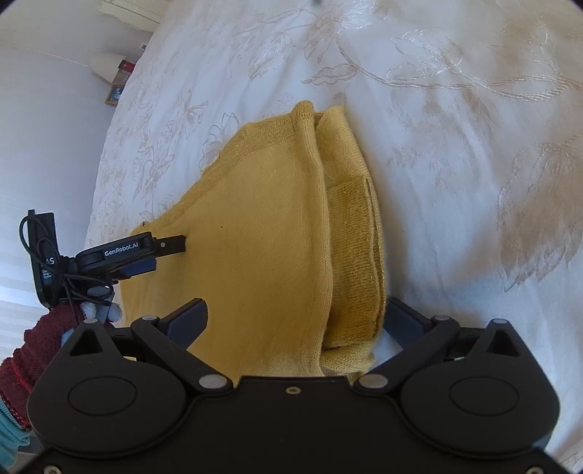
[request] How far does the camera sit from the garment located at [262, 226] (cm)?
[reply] 17.8 centimeters.
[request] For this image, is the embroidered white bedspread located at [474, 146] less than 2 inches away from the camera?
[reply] Nope.
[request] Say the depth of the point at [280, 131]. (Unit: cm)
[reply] 17.7 centimeters.
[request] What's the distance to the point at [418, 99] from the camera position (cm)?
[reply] 11.9 centimeters.
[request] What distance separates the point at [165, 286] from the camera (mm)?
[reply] 279 millimeters.
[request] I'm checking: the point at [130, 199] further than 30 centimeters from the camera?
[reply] Yep.
